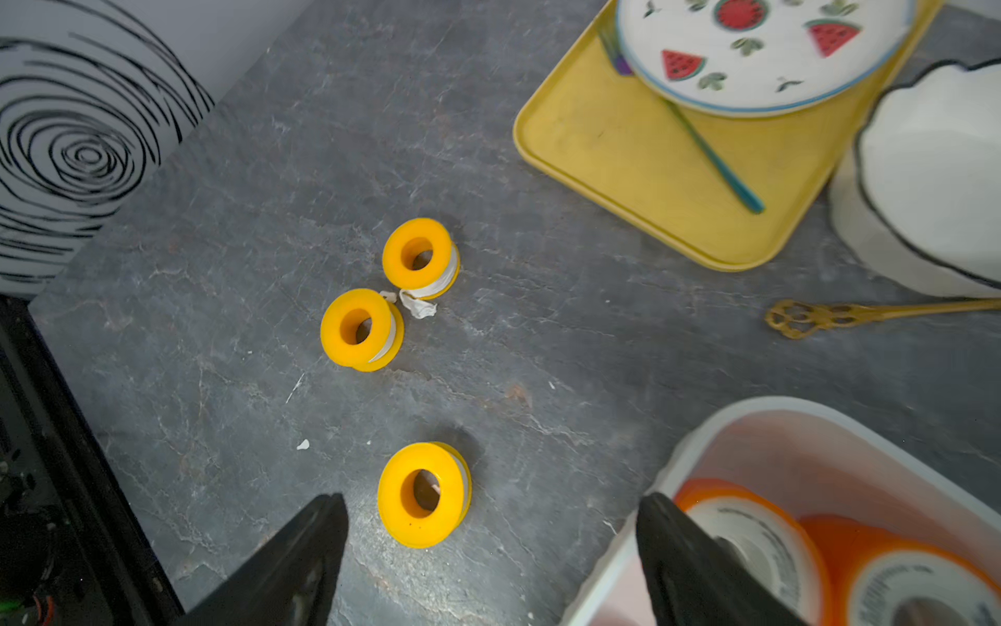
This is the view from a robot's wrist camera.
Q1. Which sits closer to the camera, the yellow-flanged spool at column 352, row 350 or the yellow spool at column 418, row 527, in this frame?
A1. The yellow spool.

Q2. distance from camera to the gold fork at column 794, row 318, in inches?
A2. About 9in.

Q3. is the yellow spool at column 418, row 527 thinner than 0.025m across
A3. No.

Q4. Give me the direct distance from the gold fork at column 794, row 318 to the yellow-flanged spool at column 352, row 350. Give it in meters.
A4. About 0.31m.

